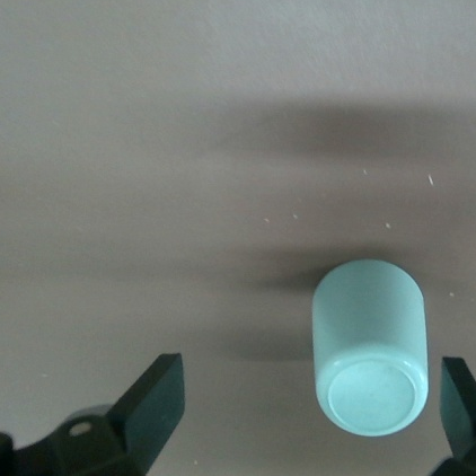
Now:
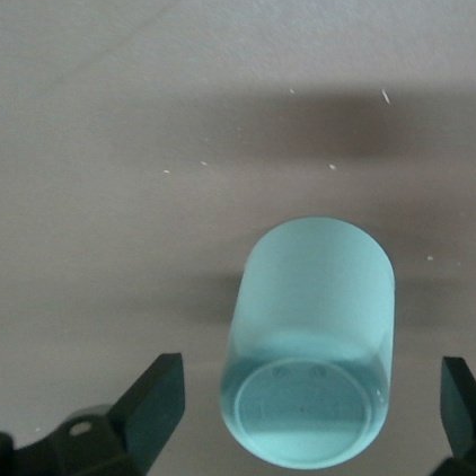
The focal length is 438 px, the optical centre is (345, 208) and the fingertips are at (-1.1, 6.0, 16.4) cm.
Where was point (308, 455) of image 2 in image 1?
[374, 425]
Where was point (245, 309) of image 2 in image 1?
[326, 328]
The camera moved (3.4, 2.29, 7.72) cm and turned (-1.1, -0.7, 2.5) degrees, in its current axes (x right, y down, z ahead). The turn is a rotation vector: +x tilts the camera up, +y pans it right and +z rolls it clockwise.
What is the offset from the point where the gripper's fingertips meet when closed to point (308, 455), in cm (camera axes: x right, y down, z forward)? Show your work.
Same point in image 1: (374, 425)
Lens distortion: small
Without the rotation = (374, 425) rotated by (1.1, 0.7, -2.5) degrees = (388, 413)
Parallax in x = 388 - 308 = 80 px
Pixels from centre = 388 - 345 = 43 px
Depth = (focal length * move right - pixels from centre * move ahead) / parallax = (438 * 3.4 - 43 * 7.72) / 80 = (1489.2 - 331.96) / 80 = 1157.24 / 80 = 14.5 cm
Right of the camera = (x - centre x) * depth / focal length = (308 - 345) * 14.5 / 438 = -1.2 cm
Down from the camera = (y - centre y) * depth / focal length = (455 - 208) * 14.5 / 438 = 8.2 cm
Offset = (right, down, depth) - fingertips = (-1.2, 8.2, 14.5) - (-1.1, 6.0, 16.4) = (-0.1, 2.2, -1.9) cm
Between the fingers? no
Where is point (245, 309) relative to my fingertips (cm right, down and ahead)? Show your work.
Same point in image 1: (326, 328)
Lens distortion: small
Without the rotation = (326, 328) rotated by (1.1, 0.7, -2.5) degrees = (336, 320)
Parallax in x = 336 - 245 = 91 px
Pixels from centre = 336 - 345 = -9 px
Depth = (focal length * move right - pixels from centre * move ahead) / parallax = (438 * 3.4 - (-9) * 7.72) / 91 = (1489.2 - (-69.48)) / 91 = 1558.68 / 91 = 17.1 cm
Right of the camera = (x - centre x) * depth / focal length = (245 - 345) * 17.1 / 438 = -3.9 cm
Down from the camera = (y - centre y) * depth / focal length = (309 - 208) * 17.1 / 438 = 3.9 cm
Offset = (right, down, depth) - fingertips = (-3.9, 3.9, 17.1) - (-1.1, 6.0, 16.4) = (-2.8, -2.1, 0.7) cm
Between the fingers? no
